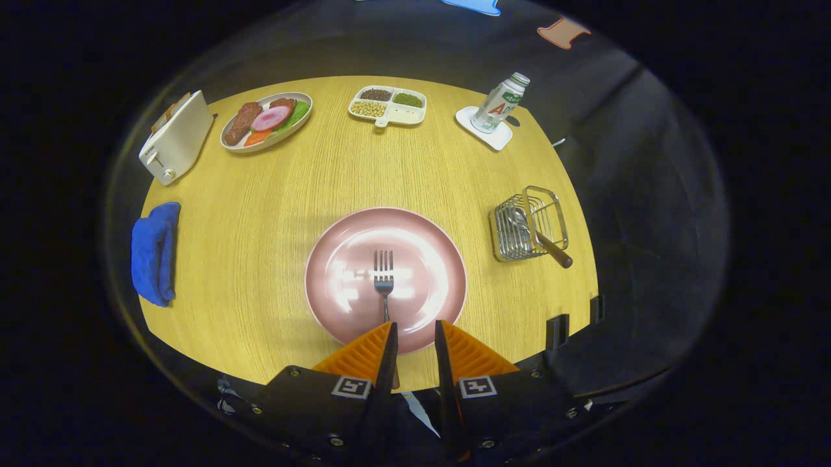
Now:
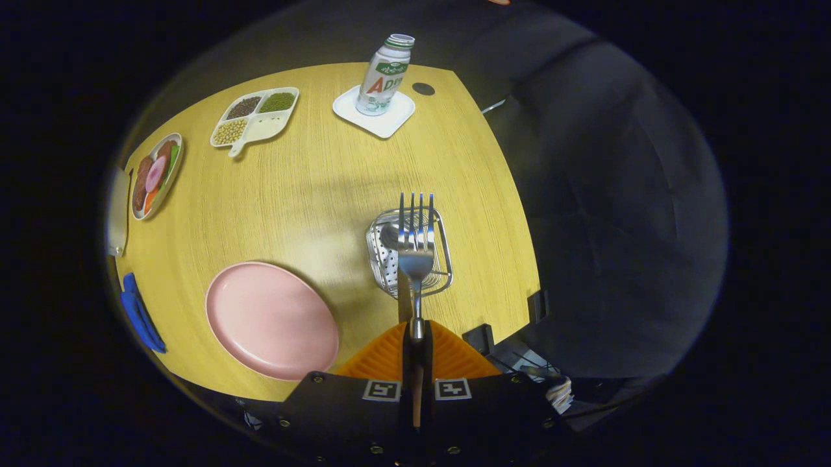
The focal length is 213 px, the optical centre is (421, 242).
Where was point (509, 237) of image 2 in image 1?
[578, 244]
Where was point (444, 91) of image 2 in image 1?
[526, 125]
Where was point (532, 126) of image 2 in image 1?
[586, 163]
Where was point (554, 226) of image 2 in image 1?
[600, 253]
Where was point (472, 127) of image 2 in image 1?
[548, 156]
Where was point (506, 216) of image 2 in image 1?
[576, 228]
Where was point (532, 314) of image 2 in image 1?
[593, 314]
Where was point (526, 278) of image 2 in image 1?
[589, 283]
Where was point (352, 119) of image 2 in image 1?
[471, 130]
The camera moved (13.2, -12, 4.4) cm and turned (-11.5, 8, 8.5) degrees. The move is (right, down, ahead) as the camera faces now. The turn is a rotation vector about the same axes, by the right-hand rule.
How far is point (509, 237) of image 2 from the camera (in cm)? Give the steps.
In image 1: (578, 244)
Lens distortion: too large to triangulate
Estimated depth ~ 40.1 cm
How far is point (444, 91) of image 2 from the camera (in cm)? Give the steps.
In image 1: (526, 125)
Lens distortion: too large to triangulate
Estimated depth ~ 40.4 cm
